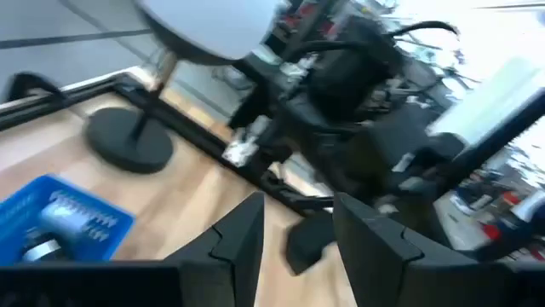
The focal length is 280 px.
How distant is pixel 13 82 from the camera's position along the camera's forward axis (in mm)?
438

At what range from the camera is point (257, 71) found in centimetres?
93.5

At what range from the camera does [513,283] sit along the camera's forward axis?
0.035 meters

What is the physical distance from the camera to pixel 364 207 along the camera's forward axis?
0.089 meters

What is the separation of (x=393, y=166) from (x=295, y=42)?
0.948 meters

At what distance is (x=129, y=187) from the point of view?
44.0cm

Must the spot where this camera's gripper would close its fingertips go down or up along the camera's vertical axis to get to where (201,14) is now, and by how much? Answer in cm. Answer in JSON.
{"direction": "up", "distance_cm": 20.2}

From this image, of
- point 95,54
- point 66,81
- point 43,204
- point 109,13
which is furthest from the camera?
point 109,13

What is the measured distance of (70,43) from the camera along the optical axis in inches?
79.21

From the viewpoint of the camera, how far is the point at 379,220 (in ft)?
0.259

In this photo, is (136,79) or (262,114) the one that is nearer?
(136,79)

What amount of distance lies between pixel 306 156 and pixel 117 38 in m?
2.869

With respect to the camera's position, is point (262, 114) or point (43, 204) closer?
point (43, 204)

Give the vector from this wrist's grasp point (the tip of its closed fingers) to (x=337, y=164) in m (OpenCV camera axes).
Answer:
(0.042, -0.012, 0.121)

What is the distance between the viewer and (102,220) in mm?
334

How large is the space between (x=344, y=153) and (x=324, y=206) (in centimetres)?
48.0

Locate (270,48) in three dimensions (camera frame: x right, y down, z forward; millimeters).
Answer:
(-18, -434, 1107)

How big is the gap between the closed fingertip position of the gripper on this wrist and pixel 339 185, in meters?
0.128

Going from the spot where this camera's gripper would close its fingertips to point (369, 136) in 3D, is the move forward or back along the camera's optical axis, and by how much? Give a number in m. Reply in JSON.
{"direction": "forward", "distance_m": 0.083}

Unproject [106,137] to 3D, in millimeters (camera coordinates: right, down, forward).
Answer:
(-280, -30, 454)

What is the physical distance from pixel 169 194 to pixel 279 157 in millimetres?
249

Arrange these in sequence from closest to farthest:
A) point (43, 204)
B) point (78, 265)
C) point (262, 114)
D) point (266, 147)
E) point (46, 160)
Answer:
point (78, 265) < point (43, 204) < point (46, 160) < point (266, 147) < point (262, 114)

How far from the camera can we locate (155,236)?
0.406m

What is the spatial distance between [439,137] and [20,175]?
486 mm

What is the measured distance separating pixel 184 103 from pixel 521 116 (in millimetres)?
748

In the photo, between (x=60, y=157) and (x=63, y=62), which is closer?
(x=60, y=157)

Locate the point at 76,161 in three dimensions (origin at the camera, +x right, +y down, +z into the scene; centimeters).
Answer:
(-30.2, 0.8, 41.5)
